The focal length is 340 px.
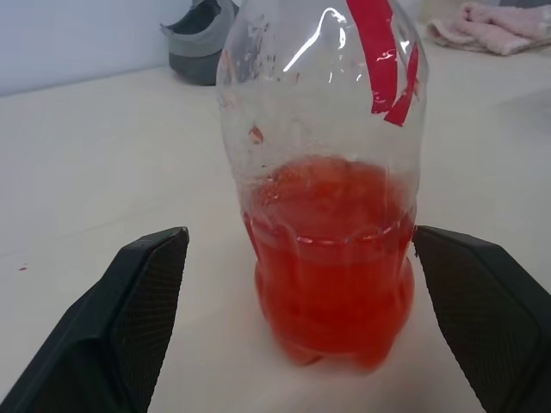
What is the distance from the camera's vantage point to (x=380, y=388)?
0.122 m

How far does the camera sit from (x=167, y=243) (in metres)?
0.085

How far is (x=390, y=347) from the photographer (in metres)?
0.131

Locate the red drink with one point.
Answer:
(331, 259)

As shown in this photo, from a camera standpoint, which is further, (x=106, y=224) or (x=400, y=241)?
(x=106, y=224)

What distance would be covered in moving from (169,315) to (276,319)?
0.150 ft

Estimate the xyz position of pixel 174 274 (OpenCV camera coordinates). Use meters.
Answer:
(-0.026, 0.018, 0.089)

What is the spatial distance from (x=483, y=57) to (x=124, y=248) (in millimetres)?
537

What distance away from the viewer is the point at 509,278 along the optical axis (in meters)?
0.066

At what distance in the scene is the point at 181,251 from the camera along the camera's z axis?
0.097 metres

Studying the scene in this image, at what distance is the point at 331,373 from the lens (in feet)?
0.436

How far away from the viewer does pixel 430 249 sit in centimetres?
9.4

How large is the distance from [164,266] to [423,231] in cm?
7.2

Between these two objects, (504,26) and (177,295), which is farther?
(504,26)

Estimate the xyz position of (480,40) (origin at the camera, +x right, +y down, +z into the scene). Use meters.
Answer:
(0.287, -0.235, 0.464)

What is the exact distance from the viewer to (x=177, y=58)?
1.500 ft

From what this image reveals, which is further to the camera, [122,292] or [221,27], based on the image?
[221,27]

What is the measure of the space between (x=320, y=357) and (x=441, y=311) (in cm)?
6.8
